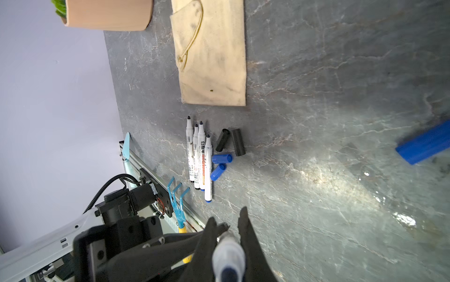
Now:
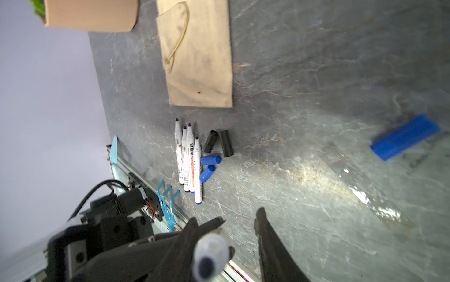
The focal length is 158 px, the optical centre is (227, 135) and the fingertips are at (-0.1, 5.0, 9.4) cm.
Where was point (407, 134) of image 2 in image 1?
[439, 136]
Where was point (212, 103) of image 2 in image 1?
[225, 102]
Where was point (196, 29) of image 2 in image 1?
[210, 26]
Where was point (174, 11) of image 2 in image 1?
[188, 9]
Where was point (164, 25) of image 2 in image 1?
[178, 23]
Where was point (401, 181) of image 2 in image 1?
[429, 187]
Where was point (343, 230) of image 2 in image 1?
[361, 236]
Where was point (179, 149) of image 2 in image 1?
[190, 147]
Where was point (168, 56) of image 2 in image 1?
[181, 54]
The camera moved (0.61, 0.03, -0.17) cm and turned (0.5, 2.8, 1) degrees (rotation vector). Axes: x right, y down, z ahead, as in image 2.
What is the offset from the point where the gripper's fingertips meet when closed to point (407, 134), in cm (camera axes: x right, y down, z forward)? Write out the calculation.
Same point in image 1: (439, 136)
Lens distortion: small
Corrected for the turn = (439, 136) rotated by (-0.5, -2.8, -1) degrees = (419, 134)
Shift in x = 419 - 407 = 12 px
Pixels from centre = 419 - 227 = 192 px
Depth = (focal length · move right - pixels from centre · move ahead) / shift = (158 · 0.61 - 192 · (-0.17)) / 12 = (96.38 - (-32.64)) / 12 = 129.02 / 12 = 10.8 cm
Right of the camera = (x - centre x) · depth / focal length = (407 - 227) · 10.8 / 158 = 12.3 cm
Down from the camera = (y - centre y) · depth / focal length = (134 - 135) · 10.8 / 158 = -0.1 cm
Offset = (right, down, depth) - fingertips = (12.3, -0.1, 10.8) - (-0.1, 5.0, 9.4) = (12.4, -5.1, 1.4) cm
If I closed now, would that point be between the fingertips? no
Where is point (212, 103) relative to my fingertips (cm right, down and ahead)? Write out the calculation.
Same point in image 1: (225, 102)
Lens distortion: small
Corrected for the turn = (225, 102) rotated by (-0.5, -2.8, -1) degrees = (217, 103)
Shift in x = 217 - 212 = 5 px, too small to triangulate
Depth ≈ 21.8 cm
Right of the camera ≈ -2.1 cm
Down from the camera ≈ -4.1 cm
Offset = (right, down, depth) - fingertips = (-2.1, -4.1, 21.8) - (-0.1, 5.0, 9.4) = (-2.0, -9.1, 12.4) cm
If I closed now, would that point be between the fingertips? no
